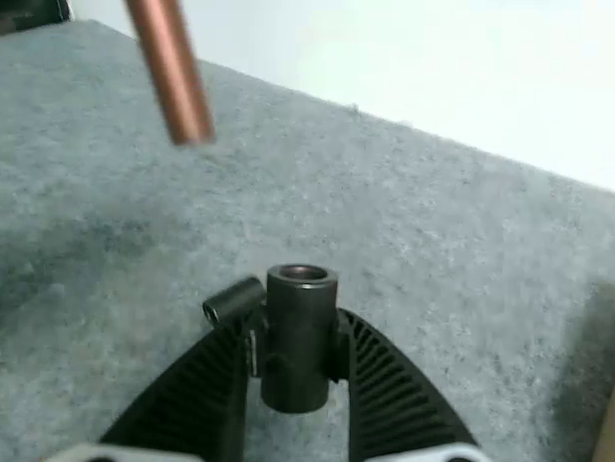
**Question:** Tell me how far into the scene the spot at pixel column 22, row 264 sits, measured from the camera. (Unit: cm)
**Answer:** 28.6

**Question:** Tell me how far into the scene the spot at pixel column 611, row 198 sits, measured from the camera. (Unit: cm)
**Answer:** 39.4

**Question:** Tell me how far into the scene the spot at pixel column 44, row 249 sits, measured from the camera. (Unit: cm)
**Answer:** 29.8

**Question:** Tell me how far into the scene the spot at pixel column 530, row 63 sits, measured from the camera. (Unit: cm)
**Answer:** 38.5

